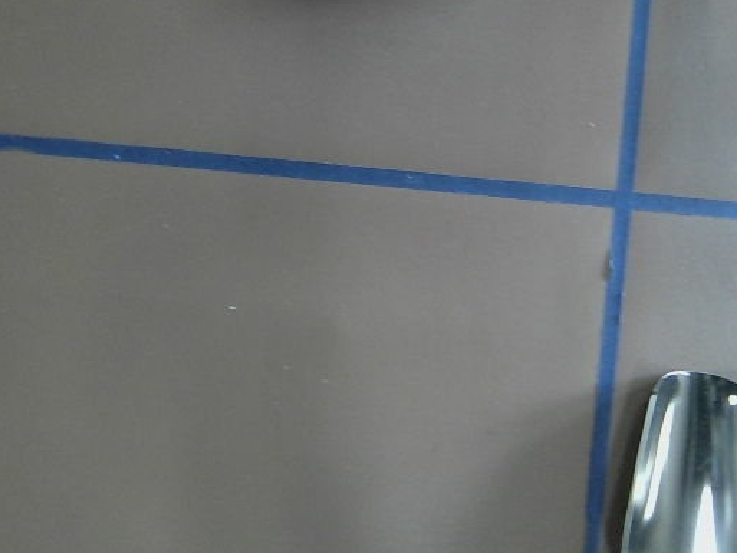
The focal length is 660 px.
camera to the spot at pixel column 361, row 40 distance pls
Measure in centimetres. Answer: 37.5
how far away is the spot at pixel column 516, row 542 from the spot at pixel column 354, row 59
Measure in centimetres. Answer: 28.6
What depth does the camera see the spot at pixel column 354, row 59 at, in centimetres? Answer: 37.5
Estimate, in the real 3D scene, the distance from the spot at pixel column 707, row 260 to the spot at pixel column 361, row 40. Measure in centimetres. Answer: 23.3
